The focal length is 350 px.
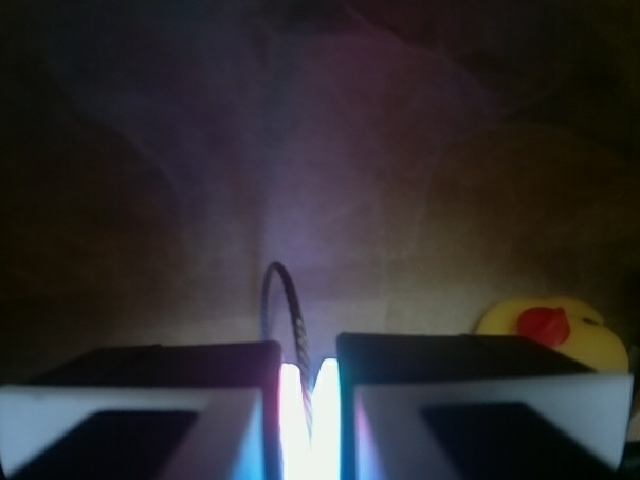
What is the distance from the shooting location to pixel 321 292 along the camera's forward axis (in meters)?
0.08

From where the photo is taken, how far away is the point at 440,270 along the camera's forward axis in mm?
90

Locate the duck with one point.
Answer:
(551,329)

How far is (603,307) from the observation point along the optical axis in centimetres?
9.1

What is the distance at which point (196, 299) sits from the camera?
8.1 cm

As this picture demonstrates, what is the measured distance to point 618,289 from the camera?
9.3cm

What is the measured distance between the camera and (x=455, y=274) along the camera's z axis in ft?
0.29

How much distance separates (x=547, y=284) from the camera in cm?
9.2
